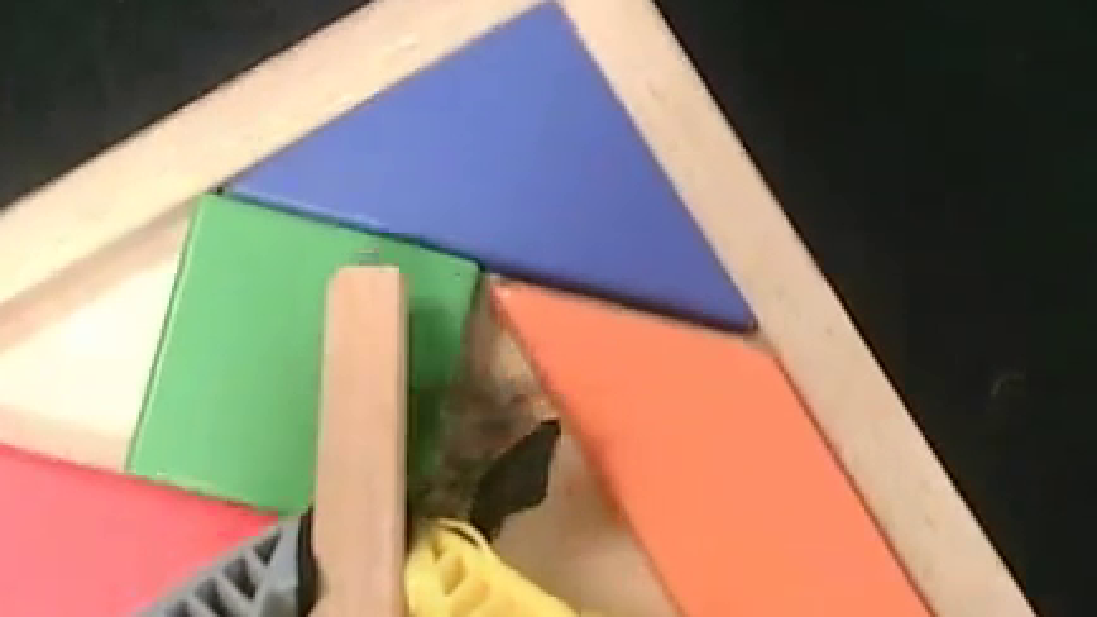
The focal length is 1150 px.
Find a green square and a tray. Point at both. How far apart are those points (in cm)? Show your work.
Green square: pixel (256, 357), depth ≈ 13.8 cm
Tray: pixel (800, 294), depth ≈ 14.2 cm
Offset in the image plane ≈ 6.7 cm
Depth offset = 14.2 - 13.8 = 0.4 cm
Straight-line distance = sqrt(offset in the image plane^2 + depth offset^2) = sqrt(6.7^2 + 0.4^2) = 6.7 cm
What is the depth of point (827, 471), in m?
0.140
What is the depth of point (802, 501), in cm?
14.0
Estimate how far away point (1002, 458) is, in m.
0.145
